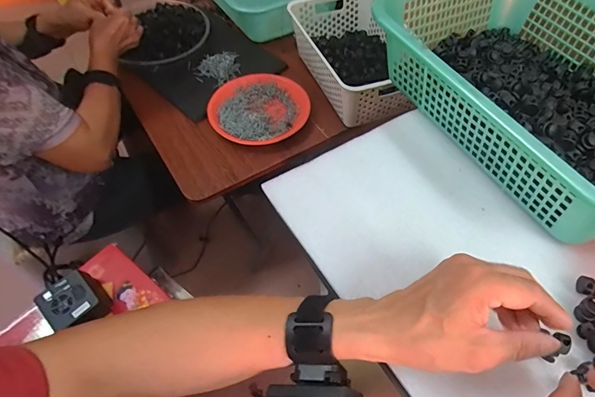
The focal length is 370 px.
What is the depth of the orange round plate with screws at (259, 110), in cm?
76.2
